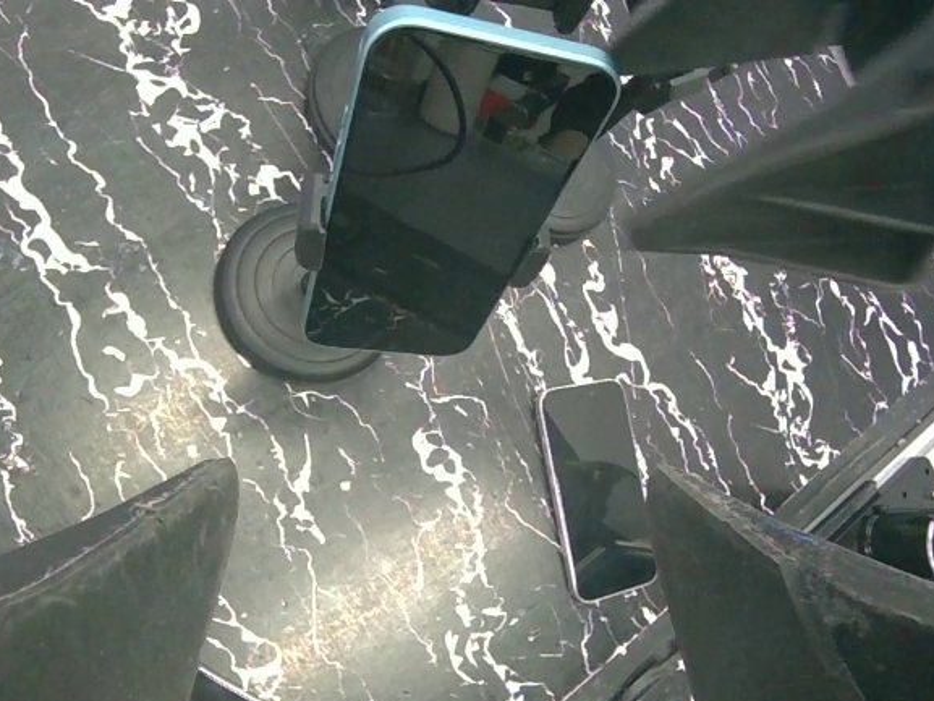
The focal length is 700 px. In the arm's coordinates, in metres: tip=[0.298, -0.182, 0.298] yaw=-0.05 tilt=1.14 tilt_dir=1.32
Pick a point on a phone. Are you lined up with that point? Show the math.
Phone: pixel (463, 180)
Spot straight below the gripper: (247, 521)
Offset right in the image ≈ 0.023 m
Offset up in the image ≈ 0.094 m
Image right, in the arm's axes = (cos(yaw), sin(yaw)) = (cos(-0.05), sin(-0.05)) = (0.999, -0.050)
Image up, in the arm's axes = (-sin(yaw), cos(yaw)) = (0.050, 0.999)
Move = offset right × image right + offset up × image up = 0.023 × (0.999, -0.050) + 0.094 × (0.050, 0.999) = (0.028, 0.093) m
New position = tip + move = (0.298, -0.182) + (0.028, 0.093) = (0.326, -0.089) m
Length of the move = √(0.028² + 0.093²) = 0.097 m
Lined up (within 0.02 m)? 0.097 ≥ 0.02, so no
